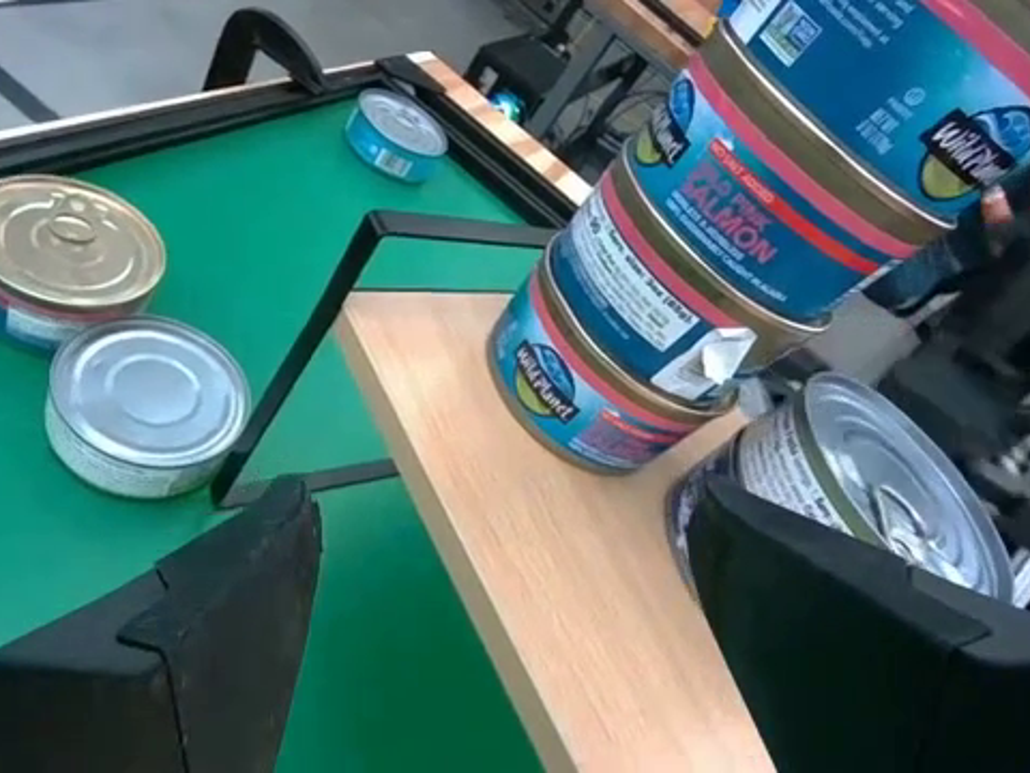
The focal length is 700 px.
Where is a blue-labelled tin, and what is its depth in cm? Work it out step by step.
Position in the image: (797, 224)
Edges: (664, 102), (870, 280)
Size in pixels = sqrt((870 - 664)^2 + (280 - 102)^2) = 272 px
Real size ≈ 7.4 cm
Distance from the camera = focal length * real size / size in pixels = 700 * 7.4 / 272 = 19.0 cm
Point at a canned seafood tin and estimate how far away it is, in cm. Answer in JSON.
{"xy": [146, 404], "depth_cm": 31.2}
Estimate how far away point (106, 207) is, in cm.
35.8
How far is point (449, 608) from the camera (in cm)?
36.5
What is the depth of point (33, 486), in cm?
29.6
